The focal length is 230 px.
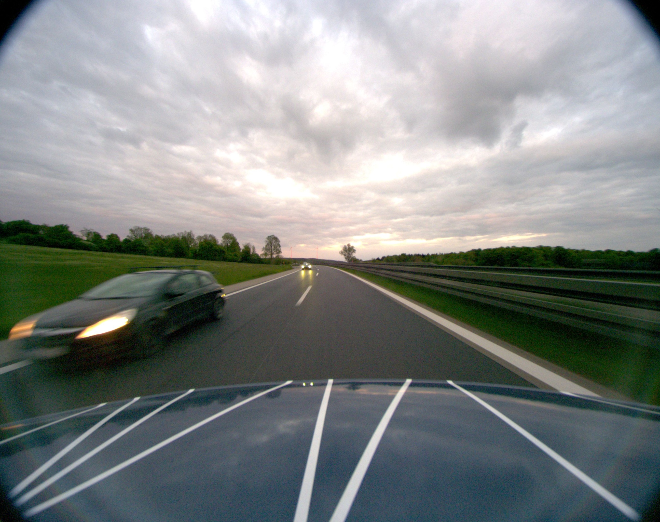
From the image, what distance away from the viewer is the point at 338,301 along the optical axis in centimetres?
953

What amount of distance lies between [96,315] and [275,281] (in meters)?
16.3

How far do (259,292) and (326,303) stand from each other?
573cm

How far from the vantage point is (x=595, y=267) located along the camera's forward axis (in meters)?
14.9

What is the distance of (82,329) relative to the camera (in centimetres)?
354

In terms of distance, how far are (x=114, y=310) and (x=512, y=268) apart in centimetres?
2681

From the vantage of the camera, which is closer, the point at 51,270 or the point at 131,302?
the point at 131,302

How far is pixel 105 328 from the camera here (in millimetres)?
3563

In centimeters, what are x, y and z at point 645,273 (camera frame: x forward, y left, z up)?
(1240, -1682, -55)

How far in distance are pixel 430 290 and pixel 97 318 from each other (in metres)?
8.66

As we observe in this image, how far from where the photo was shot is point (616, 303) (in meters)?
3.08

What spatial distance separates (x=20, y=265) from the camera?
2616 cm

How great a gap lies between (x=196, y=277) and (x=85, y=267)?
33.8 metres

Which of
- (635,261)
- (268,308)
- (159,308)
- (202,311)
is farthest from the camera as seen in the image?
(635,261)

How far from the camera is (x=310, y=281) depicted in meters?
19.5

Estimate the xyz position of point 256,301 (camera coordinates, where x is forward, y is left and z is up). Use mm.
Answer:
(10157, 3261, -1661)

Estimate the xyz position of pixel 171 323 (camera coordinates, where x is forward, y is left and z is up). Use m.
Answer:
(4.49, 3.09, -1.15)

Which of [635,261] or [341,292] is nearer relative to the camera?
[341,292]

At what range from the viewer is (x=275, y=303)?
31.3 ft

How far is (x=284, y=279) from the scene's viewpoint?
2259 cm

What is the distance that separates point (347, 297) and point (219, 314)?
5.71 m

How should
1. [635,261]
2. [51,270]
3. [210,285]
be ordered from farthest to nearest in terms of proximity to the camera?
[51,270]
[635,261]
[210,285]
